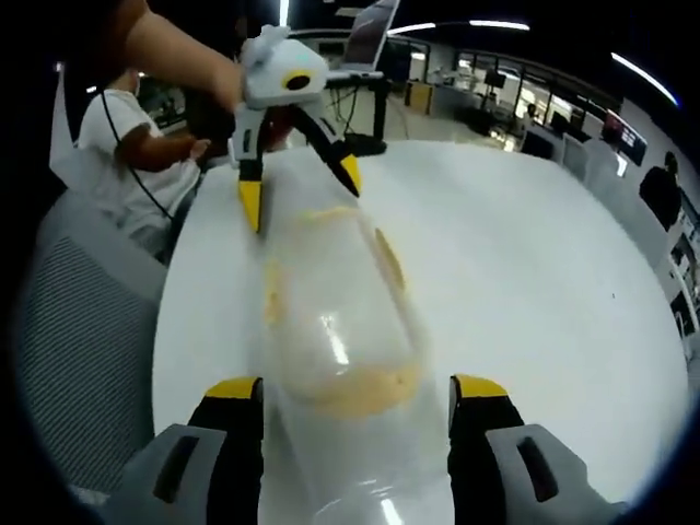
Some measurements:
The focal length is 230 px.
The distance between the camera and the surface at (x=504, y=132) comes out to 314.3cm.
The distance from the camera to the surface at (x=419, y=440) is 12.1cm.
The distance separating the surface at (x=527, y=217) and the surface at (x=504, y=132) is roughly 456.7cm.
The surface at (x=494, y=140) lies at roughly 309.4cm from the camera.
